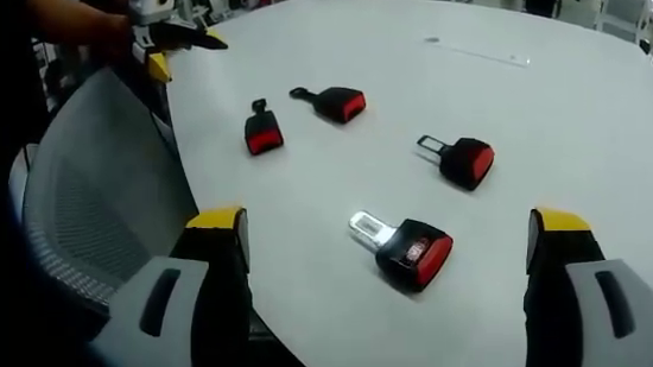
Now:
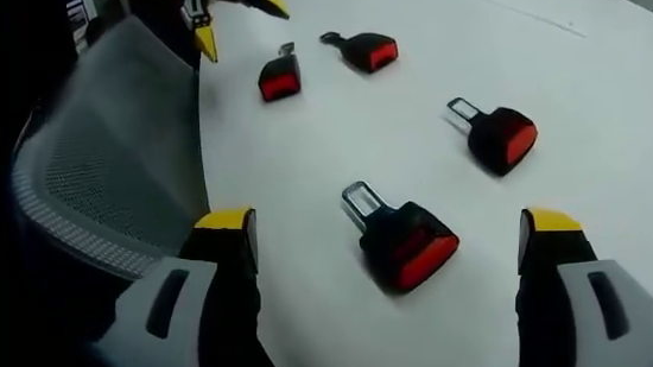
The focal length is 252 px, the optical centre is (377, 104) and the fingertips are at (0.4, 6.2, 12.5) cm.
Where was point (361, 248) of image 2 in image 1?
[376, 263]
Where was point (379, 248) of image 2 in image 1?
[392, 259]
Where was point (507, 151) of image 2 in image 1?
[474, 171]
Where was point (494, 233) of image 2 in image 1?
[477, 233]
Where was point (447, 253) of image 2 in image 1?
[446, 252]
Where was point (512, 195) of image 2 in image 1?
[485, 204]
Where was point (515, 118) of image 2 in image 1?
[475, 144]
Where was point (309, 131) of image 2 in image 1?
[299, 177]
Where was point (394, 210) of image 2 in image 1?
[397, 228]
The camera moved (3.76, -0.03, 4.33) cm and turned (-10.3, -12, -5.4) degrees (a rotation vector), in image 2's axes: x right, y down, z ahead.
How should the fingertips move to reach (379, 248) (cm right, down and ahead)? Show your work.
Match in image 1: (392, 259)
Lens distortion: significant, but it mostly cancels in the depth
With the camera's turn undone = (392, 259) rotated by (10.3, 12, 5.4) degrees = (431, 208)
Parallax in x = 431 − 379 = 52 px
Pixels from centre = 431 − 377 = 54 px
Depth = (focal length × move right − pixels from centre × move ahead) / parallax = (252 × 3.76 − 54 × 4.33) / 52 = (947.52 − 233.82) / 52 = 713.7 / 52 = 13.7 cm
Right of the camera ≈ 0.1 cm
Down from the camera ≈ 8.8 cm
Offset = (right, down, depth) − fingertips = (0.1, 8.8, 13.7) − (0.4, 6.2, 12.5) = (-0.3, 2.6, 1.2) cm
Between the fingers? no
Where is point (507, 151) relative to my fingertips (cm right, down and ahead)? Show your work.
Match in image 1: (474, 171)
Lens distortion: too large to triangulate
Estimated depth ≈ 17.2 cm
Right of the camera ≈ 9.9 cm
Down from the camera ≈ 3.5 cm
Offset = (right, down, depth) − fingertips = (9.9, 3.5, 17.2) − (0.4, 6.2, 12.5) = (9.5, -2.7, 4.7) cm
Between the fingers? no
